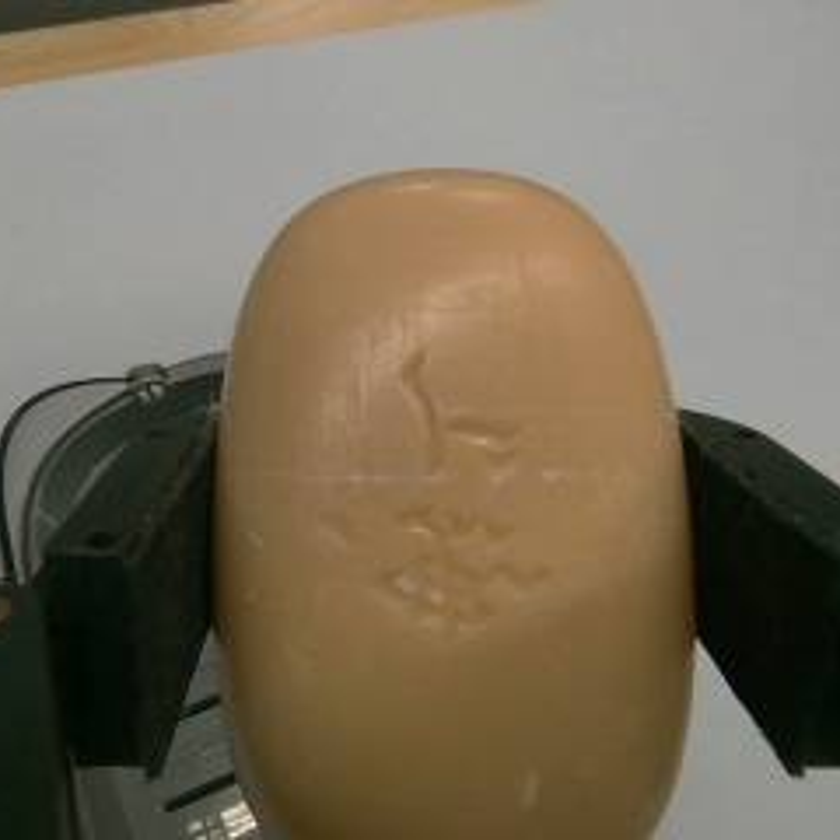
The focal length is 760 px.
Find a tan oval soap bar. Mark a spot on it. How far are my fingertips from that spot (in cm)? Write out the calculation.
Where the fingertips would meet: at (425, 470), depth ≈ 11.4 cm
Tan oval soap bar: at (456, 617), depth ≈ 7.3 cm
Ahead = object depth - fingertip depth = 7.3 - 11.4 = -4.1 cm
Right of the fingertips ≈ 0.0 cm
Down from the fingertips ≈ 1.2 cm
Total distance = sqrt(ahead^2 + right^2 + down^2) = sqrt((-4.1)^2 + 0.0^2 + 1.2^2) = 4.3 cm
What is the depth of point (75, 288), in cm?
26.8
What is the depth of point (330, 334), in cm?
8.0
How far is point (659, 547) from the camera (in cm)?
7.8
